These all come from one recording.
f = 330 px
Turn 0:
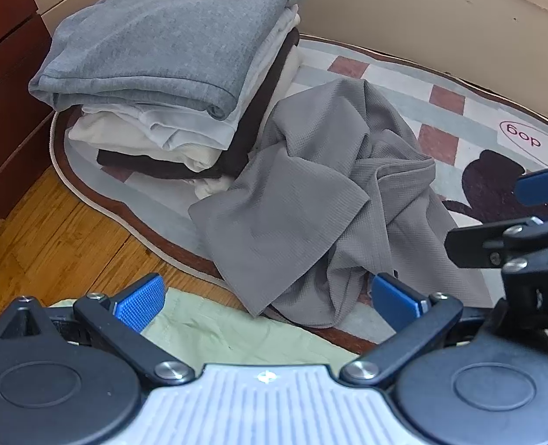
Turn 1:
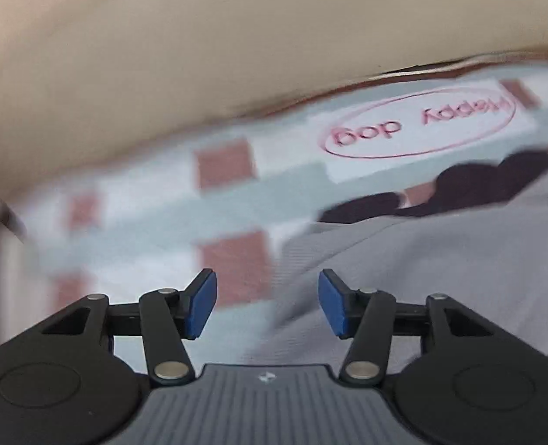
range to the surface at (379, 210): 0.241 m
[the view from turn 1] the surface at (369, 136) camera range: 0.286 m
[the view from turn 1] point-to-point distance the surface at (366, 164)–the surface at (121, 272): 0.232 m
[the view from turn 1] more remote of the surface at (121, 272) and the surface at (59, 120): The surface at (59, 120)
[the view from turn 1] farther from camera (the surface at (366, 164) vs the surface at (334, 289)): The surface at (366, 164)
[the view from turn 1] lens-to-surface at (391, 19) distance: 0.299 m
